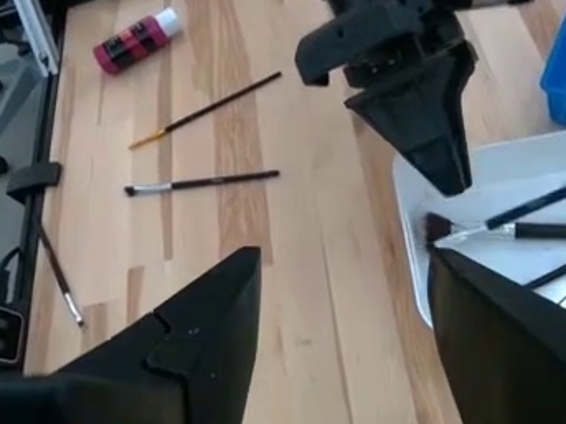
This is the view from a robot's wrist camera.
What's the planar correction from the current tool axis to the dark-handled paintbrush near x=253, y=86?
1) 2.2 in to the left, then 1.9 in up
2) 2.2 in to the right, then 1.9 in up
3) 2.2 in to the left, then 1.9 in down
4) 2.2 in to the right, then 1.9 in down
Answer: 3
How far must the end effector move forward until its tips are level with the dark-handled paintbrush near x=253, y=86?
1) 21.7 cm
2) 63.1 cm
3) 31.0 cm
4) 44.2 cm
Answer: 4
